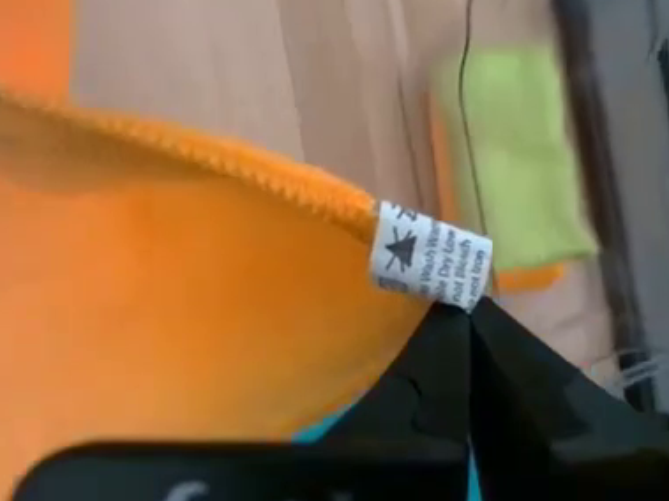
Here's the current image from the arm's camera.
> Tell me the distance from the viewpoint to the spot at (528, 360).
74 mm
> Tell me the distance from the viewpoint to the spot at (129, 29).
350 mm
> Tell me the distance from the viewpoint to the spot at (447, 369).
75 mm
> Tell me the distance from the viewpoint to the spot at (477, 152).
373 mm
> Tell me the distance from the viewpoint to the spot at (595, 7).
483 mm
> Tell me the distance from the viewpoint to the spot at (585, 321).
461 mm
